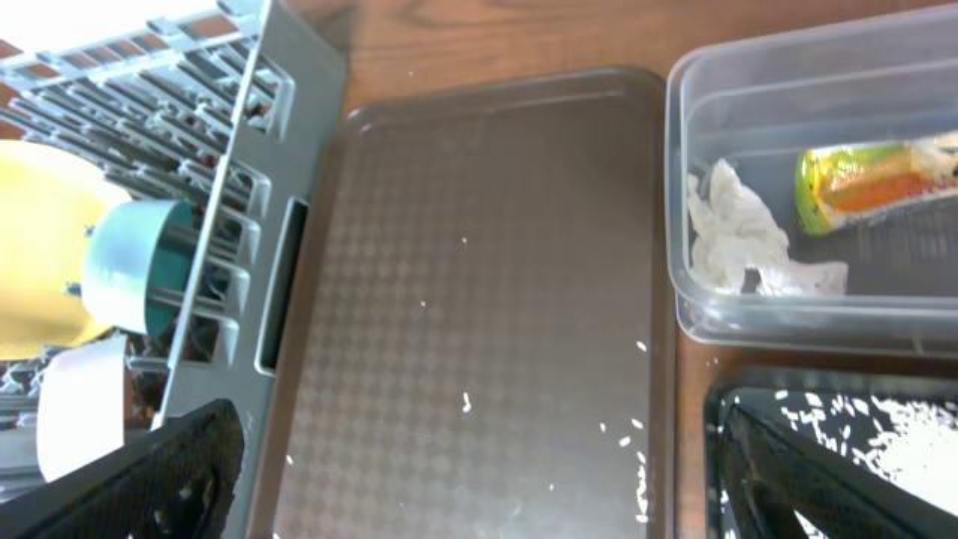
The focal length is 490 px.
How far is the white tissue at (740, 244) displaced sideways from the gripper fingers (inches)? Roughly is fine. 6 in to the right
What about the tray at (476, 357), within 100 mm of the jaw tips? No
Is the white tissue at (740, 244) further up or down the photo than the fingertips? Up
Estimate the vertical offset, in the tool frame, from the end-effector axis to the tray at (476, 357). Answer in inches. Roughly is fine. 5 in down
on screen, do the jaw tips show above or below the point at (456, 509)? Above
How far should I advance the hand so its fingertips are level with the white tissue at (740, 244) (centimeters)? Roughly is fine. 19 cm
